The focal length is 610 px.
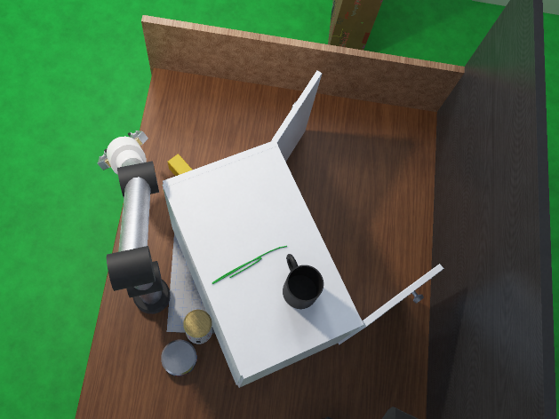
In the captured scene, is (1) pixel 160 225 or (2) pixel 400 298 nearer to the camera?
(2) pixel 400 298

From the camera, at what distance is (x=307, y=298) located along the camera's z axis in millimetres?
1265

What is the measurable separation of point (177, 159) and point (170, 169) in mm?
47

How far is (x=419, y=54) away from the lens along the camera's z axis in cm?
271.6

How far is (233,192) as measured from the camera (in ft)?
4.373

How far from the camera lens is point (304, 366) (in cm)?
152.9

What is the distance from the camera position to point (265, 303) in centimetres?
125.8

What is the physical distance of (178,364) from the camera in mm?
1468

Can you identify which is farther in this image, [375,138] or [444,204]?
[375,138]

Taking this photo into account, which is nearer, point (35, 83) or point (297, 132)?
point (297, 132)

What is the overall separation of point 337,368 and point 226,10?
1.774 m

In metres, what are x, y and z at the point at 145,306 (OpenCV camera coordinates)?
(-0.331, 0.240, 1.504)

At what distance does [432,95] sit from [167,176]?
0.777 meters

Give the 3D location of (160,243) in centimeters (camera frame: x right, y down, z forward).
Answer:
(-31.2, 9.0, 159.9)

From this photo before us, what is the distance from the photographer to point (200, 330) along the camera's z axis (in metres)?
1.412

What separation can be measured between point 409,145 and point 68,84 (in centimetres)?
148.0

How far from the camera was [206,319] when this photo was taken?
142.2cm
